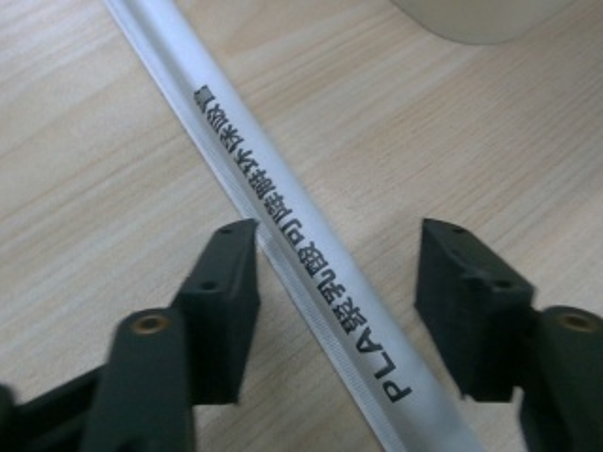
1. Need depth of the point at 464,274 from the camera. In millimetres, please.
I'd estimate 74 millimetres.
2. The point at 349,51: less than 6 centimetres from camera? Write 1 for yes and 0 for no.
0
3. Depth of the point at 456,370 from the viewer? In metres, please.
Its depth is about 0.079 metres.
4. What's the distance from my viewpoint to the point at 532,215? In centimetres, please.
Estimated at 12.1 centimetres.
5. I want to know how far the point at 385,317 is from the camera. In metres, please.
It's 0.110 metres away.
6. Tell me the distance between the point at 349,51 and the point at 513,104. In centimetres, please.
Best guess: 5.8 centimetres.
